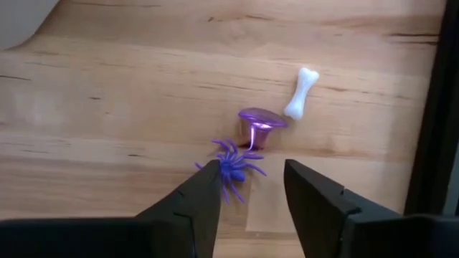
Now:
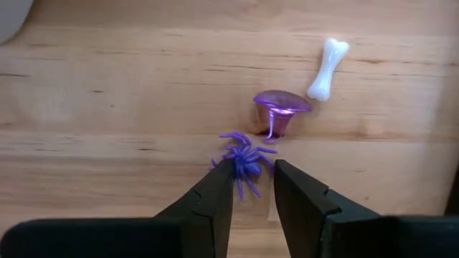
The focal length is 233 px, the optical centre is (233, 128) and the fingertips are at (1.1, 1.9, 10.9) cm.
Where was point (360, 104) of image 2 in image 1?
[328, 124]
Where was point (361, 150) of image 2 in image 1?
[329, 165]
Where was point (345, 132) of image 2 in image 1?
[316, 149]
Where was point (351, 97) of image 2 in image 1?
[320, 118]
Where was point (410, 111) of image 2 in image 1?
[369, 133]
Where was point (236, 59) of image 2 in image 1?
[225, 79]
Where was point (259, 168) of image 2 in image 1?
[244, 175]
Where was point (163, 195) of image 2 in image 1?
[147, 201]
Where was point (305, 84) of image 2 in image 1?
[282, 104]
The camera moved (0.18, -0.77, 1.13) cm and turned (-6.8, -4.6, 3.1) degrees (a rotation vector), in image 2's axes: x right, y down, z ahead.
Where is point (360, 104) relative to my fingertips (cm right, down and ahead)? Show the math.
Match in image 1: (328, 124)
Lens distortion: small
With the camera's turn undone = (328, 124) rotated by (6.8, 4.6, -3.1) degrees = (351, 90)
Disparity in y = 90 - 104 = -14 px
Pixels from centre = 90 - 128 = -38 px
Depth = (focal length * move down - pixels from centre * move ahead) / disparity = (233 * (-0.77) - (-38) * 1.13) / (-14) = (-179.41 - (-42.94)) / (-14) = -136.47 / (-14) = 9.7 cm
Right of the camera = (x - centre x) * depth / focal length = (360 - 233) * 9.7 / 233 = 5.3 cm
Down from the camera = (y - centre y) * depth / focal length = (104 - 128) * 9.7 / 233 = -1.0 cm
Offset = (right, down, depth) - fingertips = (5.3, -1.0, 9.7) - (1.1, 1.9, 10.9) = (4.2, -2.9, -1.2) cm
Is that point where the fingertips would close? no
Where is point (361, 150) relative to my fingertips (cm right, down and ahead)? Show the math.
Match in image 1: (329, 165)
Lens distortion: small
With the camera's turn undone = (329, 165) rotated by (6.8, 4.6, -3.1) degrees = (352, 132)
Disparity in y = 132 - 150 = -18 px
Pixels from centre = 132 - 128 = 4 px
Depth = (focal length * move down - pixels from centre * move ahead) / disparity = (233 * (-0.77) - 4 * 1.13) / (-18) = (-179.41 - 4.52) / (-18) = -183.93 / (-18) = 10.2 cm
Right of the camera = (x - centre x) * depth / focal length = (361 - 233) * 10.2 / 233 = 5.6 cm
Down from the camera = (y - centre y) * depth / focal length = (150 - 128) * 10.2 / 233 = 1.0 cm
Offset = (right, down, depth) - fingertips = (5.6, 1.0, 10.2) - (1.1, 1.9, 10.9) = (4.5, -0.9, -0.7) cm
Is that point where the fingertips would close? maybe
